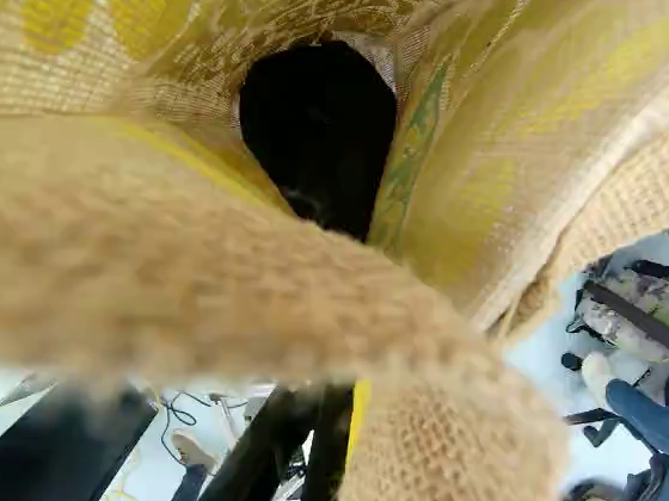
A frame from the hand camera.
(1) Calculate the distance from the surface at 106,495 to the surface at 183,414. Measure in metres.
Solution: 0.955 metres
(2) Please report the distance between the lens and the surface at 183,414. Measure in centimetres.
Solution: 140.8 centimetres
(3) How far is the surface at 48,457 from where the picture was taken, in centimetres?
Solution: 105.8 centimetres
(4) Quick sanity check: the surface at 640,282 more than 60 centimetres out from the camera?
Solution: yes
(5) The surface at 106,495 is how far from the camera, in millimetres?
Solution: 1685 millimetres
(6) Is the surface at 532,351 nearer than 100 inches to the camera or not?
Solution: yes
